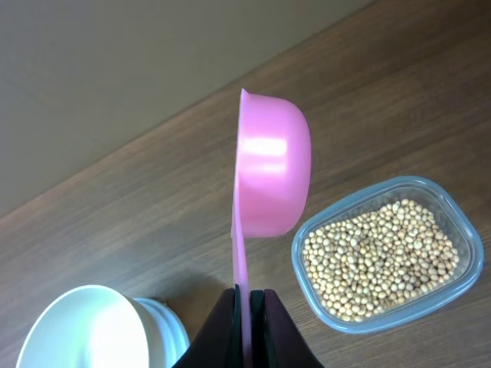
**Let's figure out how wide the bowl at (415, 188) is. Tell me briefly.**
Looks like 159 millimeters.

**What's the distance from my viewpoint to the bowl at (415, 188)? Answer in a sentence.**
It's about 322 millimeters away.

